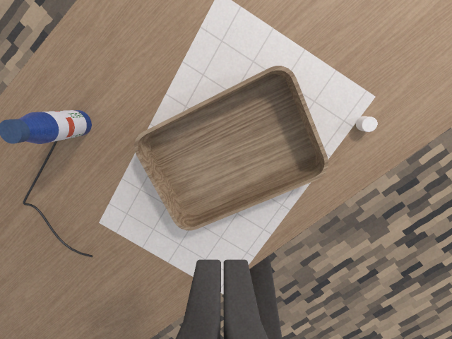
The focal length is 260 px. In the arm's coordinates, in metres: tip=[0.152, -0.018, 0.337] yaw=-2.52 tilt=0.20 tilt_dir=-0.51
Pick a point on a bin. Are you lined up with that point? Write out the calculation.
Bin: at (234, 150)
Where the gripper would land: (240, 142)
Offset right in the picture ≈ -0.012 m
Offset up in the picture ≈ -0.013 m
Picture right, in the arm's axes = (cos(yaw), sin(yaw)) = (cos(-2.52), sin(-2.52)) = (-0.813, -0.582)
Picture up, in the arm's axes = (-sin(yaw), cos(yaw)) = (0.582, -0.813)
Move = offset right * picture right + offset up * picture up = -0.012 * (-0.813, -0.582) + (-0.013) * (0.582, -0.813) = (0.002, 0.018) m
New position = tip + move = (0.152, -0.018) + (0.002, 0.018) = (0.154, 0.000) m
Distance to move = sqrt(0.002^2 + 0.018^2) = 0.018 m
Lined up (within 0.02 m)? 0.018 < 0.02, so yes
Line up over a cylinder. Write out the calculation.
Cylinder: at (366, 123)
Where the gripper would land: (240, 142)
Offset right in the picture ≈ 0.193 m
Offset up in the picture ≈ 0.036 m
Picture right, in the arm's axes = (cos(yaw), sin(yaw)) = (cos(-2.52), sin(-2.52)) = (-0.813, -0.582)
Picture up, in the arm's axes = (-sin(yaw), cos(yaw)) = (0.582, -0.813)
Move = offset right * picture right + offset up * picture up = 0.193 * (-0.813, -0.582) + 0.036 * (0.582, -0.813) = (-0.136, -0.142) m
New position = tip + move = (0.152, -0.018) + (-0.136, -0.142) = (0.016, -0.160) m
Distance to move = sqrt((-0.136)^2 + (-0.142)^2) = 0.197 m
Already lined up (within 0.02 m)? 0.197 >= 0.02, so no
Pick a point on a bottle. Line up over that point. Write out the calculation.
Bottle: at (46, 126)
Where the gripper would land: (240, 142)
Offset right in the picture ≈ -0.266 m
Offset up in the picture ≈ 0.033 m
Picture right, in the arm's axes = (cos(yaw), sin(yaw)) = (cos(-2.52), sin(-2.52)) = (-0.813, -0.582)
Picture up, in the arm's axes = (-sin(yaw), cos(yaw)) = (0.582, -0.813)
Move = offset right * picture right + offset up * picture up = -0.266 * (-0.813, -0.582) + 0.033 * (0.582, -0.813) = (0.235, 0.128) m
New position = tip + move = (0.152, -0.018) + (0.235, 0.128) = (0.387, 0.110) m
Distance to move = sqrt(0.235^2 + 0.128^2) = 0.268 m
Already lined up (within 0.02 m)? 0.268 >= 0.02, so no
